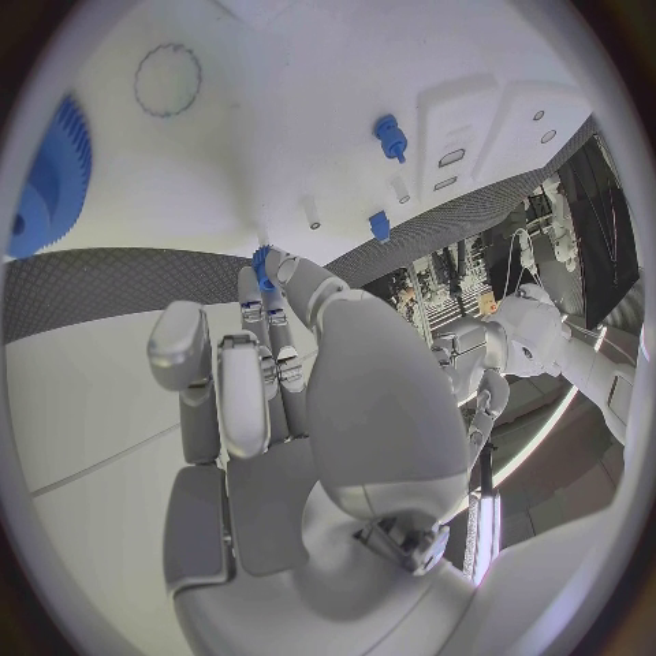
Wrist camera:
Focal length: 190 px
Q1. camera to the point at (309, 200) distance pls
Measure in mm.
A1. 122

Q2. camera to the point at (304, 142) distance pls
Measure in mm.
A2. 75

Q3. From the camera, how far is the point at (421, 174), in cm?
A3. 11.7

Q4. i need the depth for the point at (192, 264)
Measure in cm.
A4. 13.7

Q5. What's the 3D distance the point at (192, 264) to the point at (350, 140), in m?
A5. 0.147

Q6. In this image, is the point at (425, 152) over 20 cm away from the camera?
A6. no

